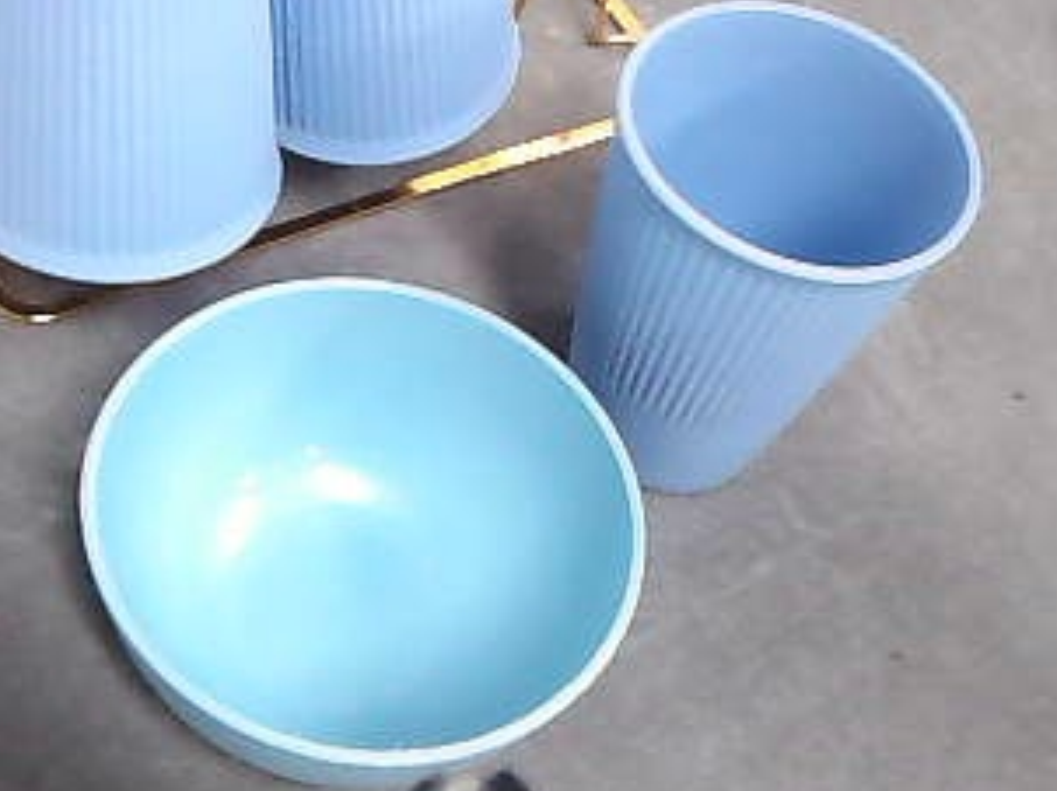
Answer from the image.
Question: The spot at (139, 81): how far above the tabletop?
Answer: Its height is 3.9 inches.

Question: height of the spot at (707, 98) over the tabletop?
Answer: Its height is 3.4 inches.

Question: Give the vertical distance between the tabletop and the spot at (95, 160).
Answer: It's 3.1 inches up.

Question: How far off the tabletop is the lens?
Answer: It's 13.5 inches up.

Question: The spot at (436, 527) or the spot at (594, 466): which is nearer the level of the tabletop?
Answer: The spot at (436, 527) is lower.

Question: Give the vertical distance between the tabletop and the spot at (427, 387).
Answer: It's 1.5 inches up.

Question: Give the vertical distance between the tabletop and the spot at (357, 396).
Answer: It's 1.3 inches up.

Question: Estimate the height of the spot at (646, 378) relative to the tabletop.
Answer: Its height is 2.0 inches.

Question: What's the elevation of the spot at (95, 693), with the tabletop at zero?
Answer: It's 0.0 inches up.

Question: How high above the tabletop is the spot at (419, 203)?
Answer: It's 0.0 inches up.

